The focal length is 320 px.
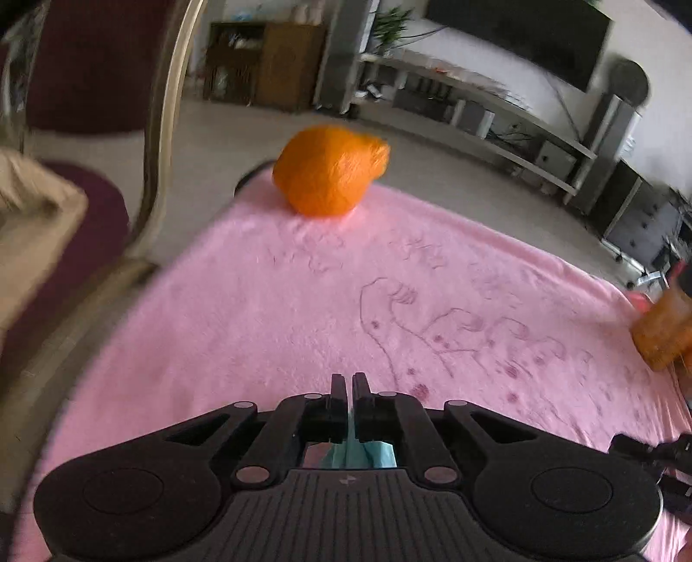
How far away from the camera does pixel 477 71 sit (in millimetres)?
1566

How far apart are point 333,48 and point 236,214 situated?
1.961 metres

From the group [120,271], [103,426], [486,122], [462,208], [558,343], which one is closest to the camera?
[103,426]

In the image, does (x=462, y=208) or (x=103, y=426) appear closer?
(x=103, y=426)

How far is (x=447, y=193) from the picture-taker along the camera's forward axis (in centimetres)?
145.4

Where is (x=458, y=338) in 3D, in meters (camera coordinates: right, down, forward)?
(0.094, 0.030, 0.266)

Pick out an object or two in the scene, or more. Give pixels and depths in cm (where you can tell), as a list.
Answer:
- pink fleece cloth [302, 311]: 24.2 cm
- chair [87, 87]
- amber jar [661, 328]
- orange fruit [328, 172]: 27.7 cm

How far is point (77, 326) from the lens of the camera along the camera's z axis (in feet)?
0.581

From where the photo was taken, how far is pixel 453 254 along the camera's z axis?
0.351 meters

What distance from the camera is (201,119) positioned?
1.431 m

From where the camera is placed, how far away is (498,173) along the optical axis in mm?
1978

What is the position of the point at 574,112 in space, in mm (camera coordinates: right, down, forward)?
(1564, -1339, 1523)

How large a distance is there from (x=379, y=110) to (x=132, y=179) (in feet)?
5.270

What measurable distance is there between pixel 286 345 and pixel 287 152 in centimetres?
17.7

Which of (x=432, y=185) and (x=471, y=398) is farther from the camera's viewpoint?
(x=432, y=185)

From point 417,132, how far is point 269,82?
1.043 metres

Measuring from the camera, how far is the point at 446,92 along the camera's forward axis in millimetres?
1669

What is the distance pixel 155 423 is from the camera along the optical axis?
0.511 ft
